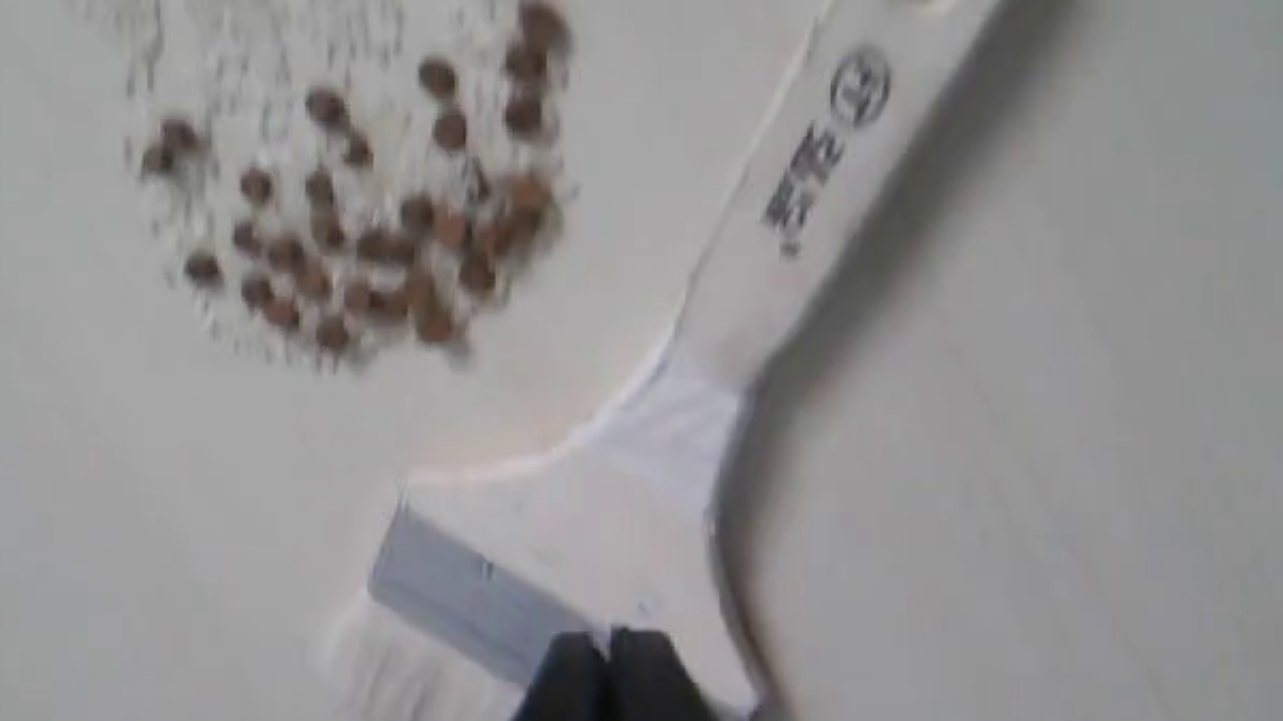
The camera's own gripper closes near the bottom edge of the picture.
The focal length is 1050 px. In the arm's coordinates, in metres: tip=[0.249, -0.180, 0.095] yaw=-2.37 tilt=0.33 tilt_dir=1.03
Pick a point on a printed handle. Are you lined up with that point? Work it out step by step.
Printed handle: at (886, 50)
Spot straight below the gripper: (765, 386)
Offset right in the picture ≈ 0.016 m
Offset up in the picture ≈ 0.062 m
Picture right, in the arm's axes = (cos(yaw), sin(yaw)) = (cos(-2.37), sin(-2.37)) = (-0.717, -0.697)
Picture up, in the arm's axes = (-sin(yaw), cos(yaw)) = (0.697, -0.717)
Move = offset right × picture right + offset up × picture up = 0.016 × (-0.717, -0.697) + 0.062 × (0.697, -0.717) = (0.032, -0.056) m
Goal = tip + move = (0.249, -0.180) + (0.032, -0.056) = (0.281, -0.236) m
Distance to move = √(0.032² + (-0.056)²) = 0.064 m
Lined up (within 0.02 m)? 0.064 ≥ 0.02, so no
